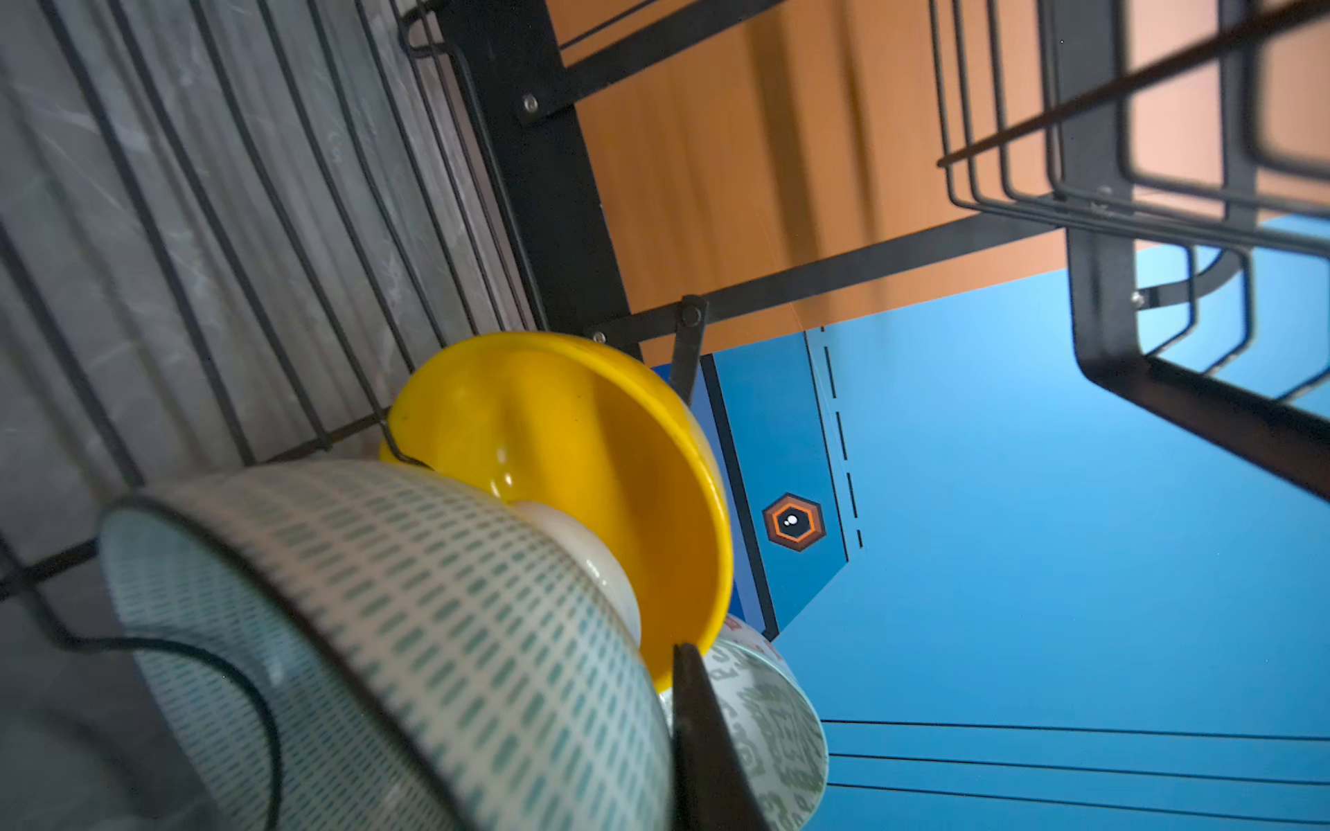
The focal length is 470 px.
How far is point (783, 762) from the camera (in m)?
0.220
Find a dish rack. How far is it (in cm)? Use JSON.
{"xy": [330, 203], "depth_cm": 15.8}
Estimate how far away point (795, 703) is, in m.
0.208
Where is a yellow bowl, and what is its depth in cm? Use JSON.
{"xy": [537, 417], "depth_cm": 16.6}
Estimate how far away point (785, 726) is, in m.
0.221
